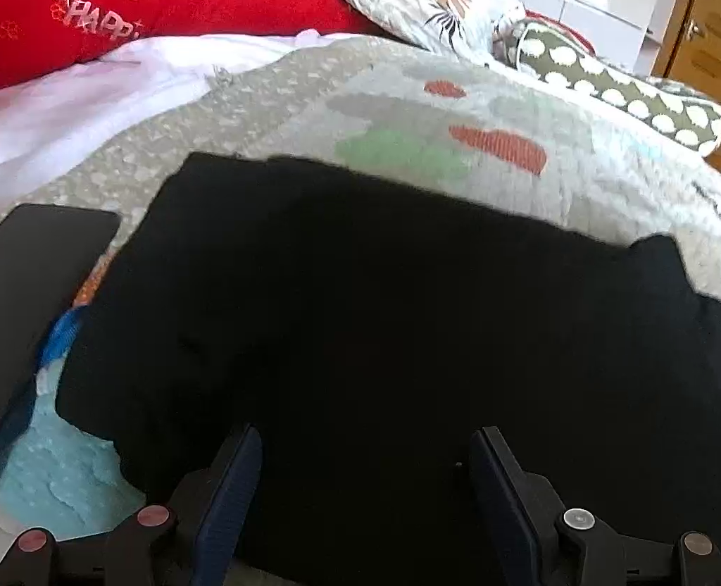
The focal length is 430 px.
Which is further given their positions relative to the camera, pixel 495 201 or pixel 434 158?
pixel 434 158

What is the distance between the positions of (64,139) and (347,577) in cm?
35.7

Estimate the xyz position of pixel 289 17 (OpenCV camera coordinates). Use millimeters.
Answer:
(-114, -443, 588)

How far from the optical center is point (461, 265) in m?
0.17

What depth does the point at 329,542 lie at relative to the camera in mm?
101

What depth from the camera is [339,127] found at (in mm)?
328

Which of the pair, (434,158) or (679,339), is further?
(434,158)

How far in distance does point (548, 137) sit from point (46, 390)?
17.96 inches

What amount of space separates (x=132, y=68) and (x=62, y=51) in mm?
135

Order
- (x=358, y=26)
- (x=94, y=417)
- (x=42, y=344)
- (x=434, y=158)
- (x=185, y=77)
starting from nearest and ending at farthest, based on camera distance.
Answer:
(x=94, y=417)
(x=42, y=344)
(x=434, y=158)
(x=185, y=77)
(x=358, y=26)

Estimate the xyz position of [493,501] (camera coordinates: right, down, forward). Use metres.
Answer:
(0.031, 0.047, 0.088)

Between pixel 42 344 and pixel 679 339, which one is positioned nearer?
pixel 42 344

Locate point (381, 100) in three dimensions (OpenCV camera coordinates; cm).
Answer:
(2.0, -18.6, 38.9)

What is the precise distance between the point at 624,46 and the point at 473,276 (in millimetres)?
2242

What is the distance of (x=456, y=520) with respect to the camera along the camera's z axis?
10.7 centimetres

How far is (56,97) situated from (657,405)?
23.79 inches

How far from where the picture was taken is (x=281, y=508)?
10.5 cm

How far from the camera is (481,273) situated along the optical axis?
0.540 feet

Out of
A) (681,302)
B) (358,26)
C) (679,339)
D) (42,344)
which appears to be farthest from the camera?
(358,26)

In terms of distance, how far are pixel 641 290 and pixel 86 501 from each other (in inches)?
9.88

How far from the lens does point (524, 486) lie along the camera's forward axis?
81 mm

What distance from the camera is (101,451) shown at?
0.12m

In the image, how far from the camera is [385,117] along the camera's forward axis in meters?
0.36
